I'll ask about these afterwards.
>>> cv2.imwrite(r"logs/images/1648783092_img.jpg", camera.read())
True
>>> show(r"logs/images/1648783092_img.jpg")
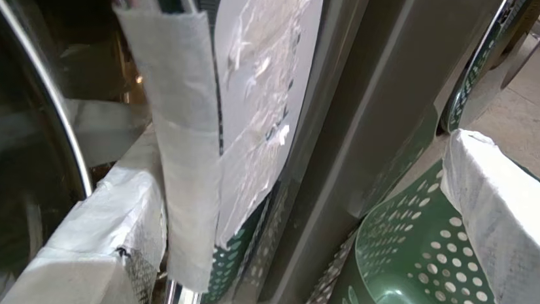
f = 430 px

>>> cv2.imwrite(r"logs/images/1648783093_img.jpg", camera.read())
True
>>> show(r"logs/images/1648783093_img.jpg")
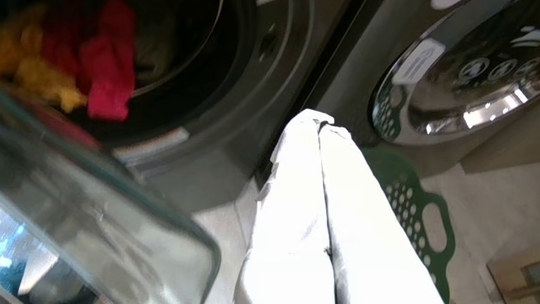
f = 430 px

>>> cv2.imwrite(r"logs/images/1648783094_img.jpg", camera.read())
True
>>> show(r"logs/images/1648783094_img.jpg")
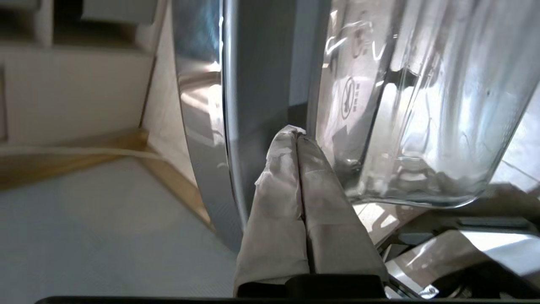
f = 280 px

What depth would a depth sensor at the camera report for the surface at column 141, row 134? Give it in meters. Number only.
1.564
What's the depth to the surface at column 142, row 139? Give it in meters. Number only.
1.566
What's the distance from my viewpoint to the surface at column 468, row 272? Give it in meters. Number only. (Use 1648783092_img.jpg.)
0.541
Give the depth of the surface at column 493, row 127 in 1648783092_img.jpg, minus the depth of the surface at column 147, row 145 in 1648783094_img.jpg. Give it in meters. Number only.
-0.487
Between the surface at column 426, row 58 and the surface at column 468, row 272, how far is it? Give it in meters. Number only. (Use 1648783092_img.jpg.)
0.397
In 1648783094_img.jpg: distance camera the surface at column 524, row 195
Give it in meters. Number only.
0.688
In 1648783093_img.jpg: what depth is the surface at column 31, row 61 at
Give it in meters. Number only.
0.727
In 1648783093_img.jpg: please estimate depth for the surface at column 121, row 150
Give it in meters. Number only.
0.729
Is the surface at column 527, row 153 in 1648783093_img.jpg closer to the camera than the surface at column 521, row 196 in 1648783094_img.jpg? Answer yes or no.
No.
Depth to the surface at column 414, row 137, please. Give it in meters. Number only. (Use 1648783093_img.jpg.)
0.930
